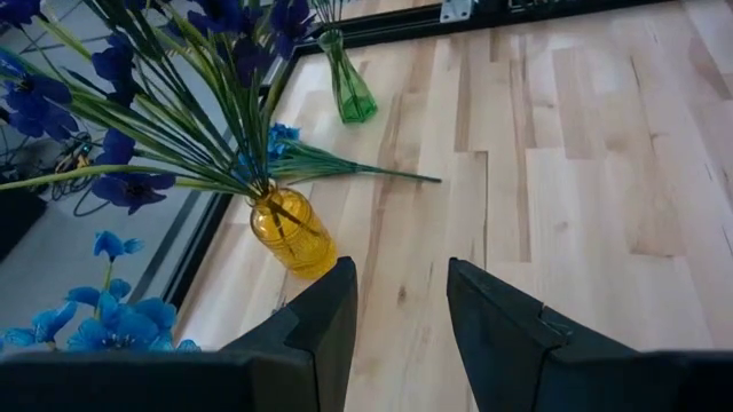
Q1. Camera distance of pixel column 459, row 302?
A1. 0.095m

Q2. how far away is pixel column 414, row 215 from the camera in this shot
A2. 0.443m

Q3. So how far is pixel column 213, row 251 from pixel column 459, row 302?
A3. 0.466m

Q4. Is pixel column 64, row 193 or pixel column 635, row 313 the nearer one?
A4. Pixel column 635, row 313

